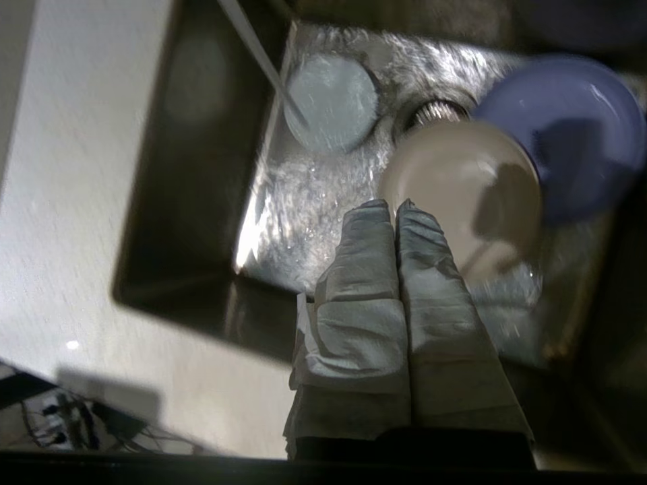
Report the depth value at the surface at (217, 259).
Close to 56.8cm.

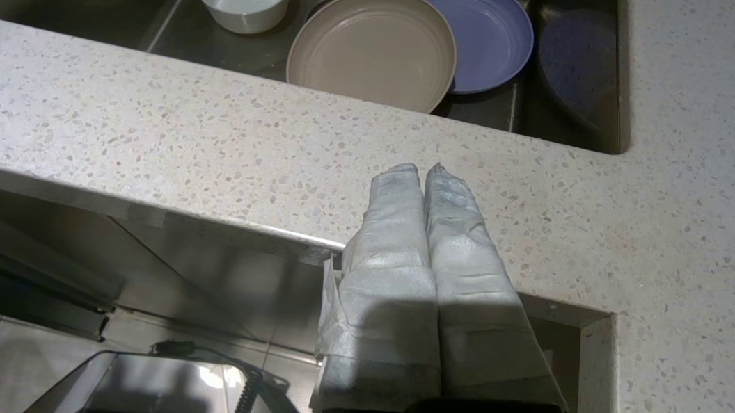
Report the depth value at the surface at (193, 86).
Close to 27.2cm.

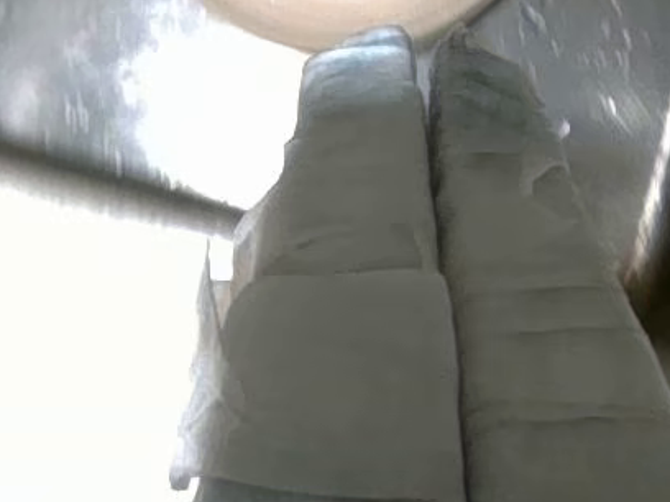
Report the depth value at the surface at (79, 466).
Close to 26.1cm.

